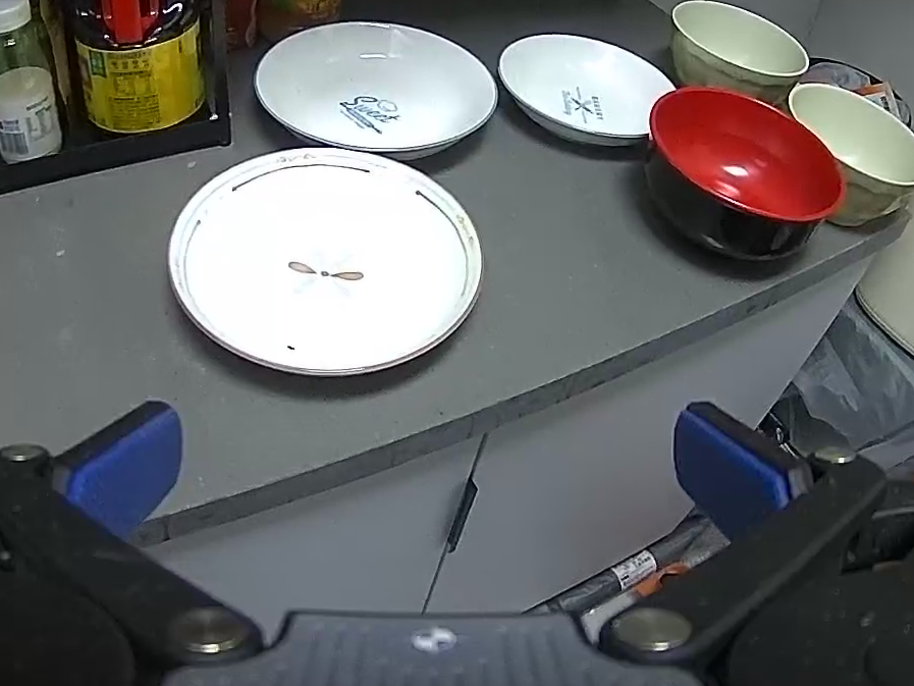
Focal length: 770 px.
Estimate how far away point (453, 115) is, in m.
0.63
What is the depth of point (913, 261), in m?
0.81
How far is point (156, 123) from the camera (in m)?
0.54
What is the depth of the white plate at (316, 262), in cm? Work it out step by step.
Physical size ≈ 19.5 cm
Opposite edges: (169, 262), (481, 262)
Size in the image = 481 - 169 = 312 px
Distance from the camera = focal length * physical size / size in the image = 770 * 19.5 / 312 = 48.1 cm
